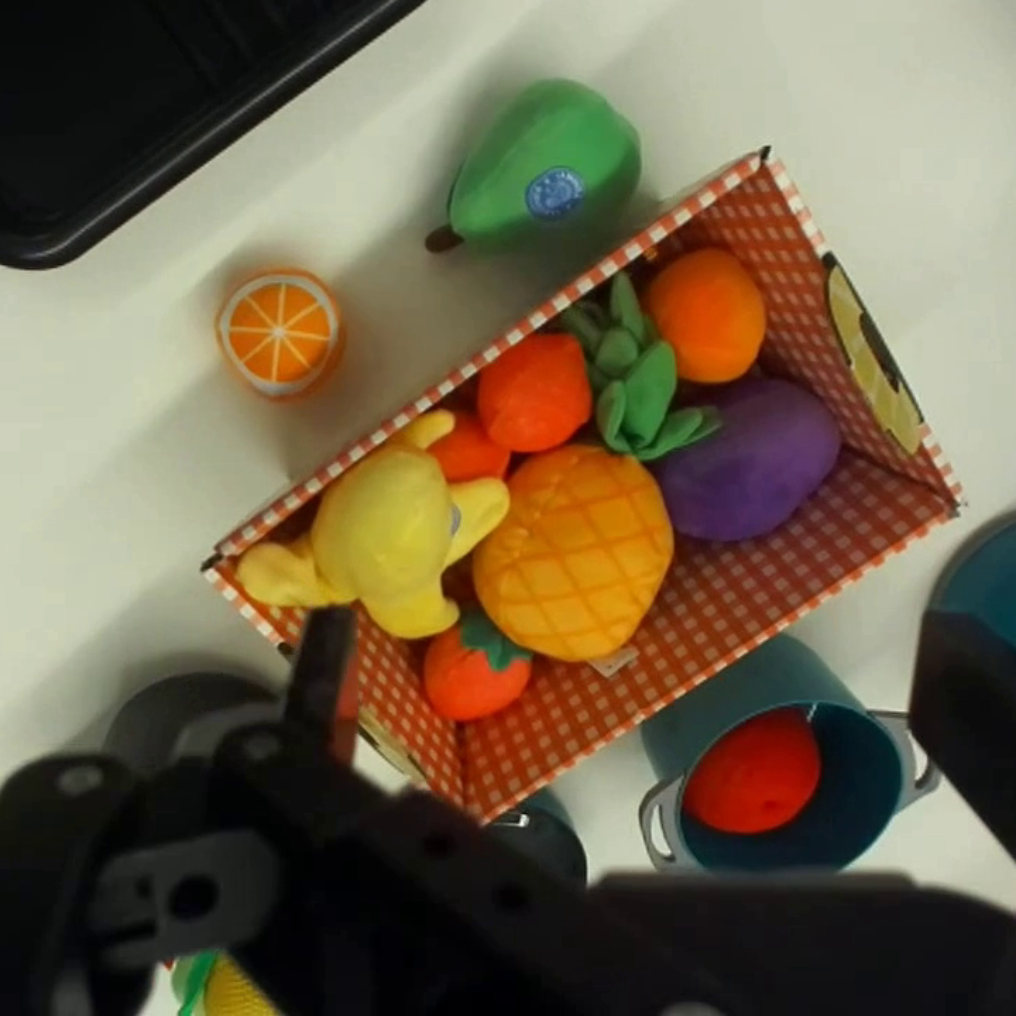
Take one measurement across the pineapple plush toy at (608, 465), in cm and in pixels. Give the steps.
Real size ≈ 14.5 cm
Endpoints: (537, 651), (658, 336)
Apparent size = √((658 − 537)² + (651 − 336)²) = 337 px
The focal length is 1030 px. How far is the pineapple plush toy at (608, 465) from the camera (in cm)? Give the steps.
Distance from the camera = focal length × real size / apparent size = 1030 × 14.5 / 337 = 44.3 cm
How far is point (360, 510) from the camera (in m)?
0.398
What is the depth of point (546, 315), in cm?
38.3
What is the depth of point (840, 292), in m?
0.381
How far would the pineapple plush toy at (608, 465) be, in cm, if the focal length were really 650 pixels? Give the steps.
Distance from the camera = focal length × real size / apparent size = 650 × 14.5 / 337 = 28.0 cm
